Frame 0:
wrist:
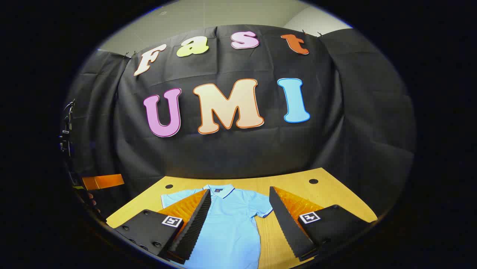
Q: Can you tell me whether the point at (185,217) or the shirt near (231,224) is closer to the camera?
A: point at (185,217)
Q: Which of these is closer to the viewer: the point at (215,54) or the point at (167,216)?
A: point at (167,216)
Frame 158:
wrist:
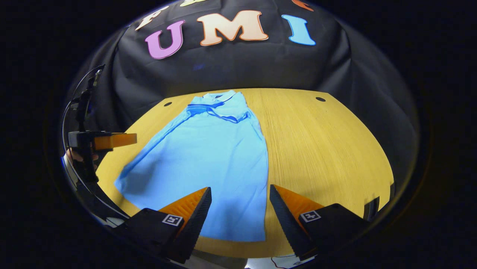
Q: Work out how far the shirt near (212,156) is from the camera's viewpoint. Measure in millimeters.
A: 265
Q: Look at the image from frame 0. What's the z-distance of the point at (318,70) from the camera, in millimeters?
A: 567
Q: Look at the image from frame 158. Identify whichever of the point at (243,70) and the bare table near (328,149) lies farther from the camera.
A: point at (243,70)
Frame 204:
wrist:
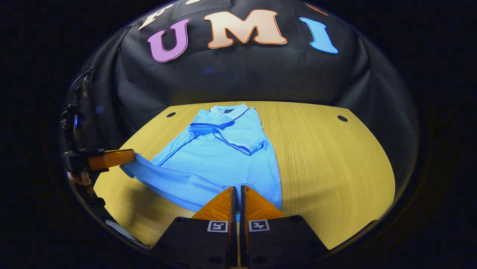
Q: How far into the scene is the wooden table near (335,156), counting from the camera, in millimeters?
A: 229
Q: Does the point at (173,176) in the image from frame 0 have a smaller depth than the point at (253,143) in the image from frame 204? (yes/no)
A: no
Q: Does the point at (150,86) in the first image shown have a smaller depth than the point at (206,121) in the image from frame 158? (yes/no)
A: no
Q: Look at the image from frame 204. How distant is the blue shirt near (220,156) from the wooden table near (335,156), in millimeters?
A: 299
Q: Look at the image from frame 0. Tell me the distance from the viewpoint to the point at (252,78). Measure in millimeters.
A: 583
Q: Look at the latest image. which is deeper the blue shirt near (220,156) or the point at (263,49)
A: point at (263,49)
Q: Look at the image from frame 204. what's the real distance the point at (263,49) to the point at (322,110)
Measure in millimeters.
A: 407
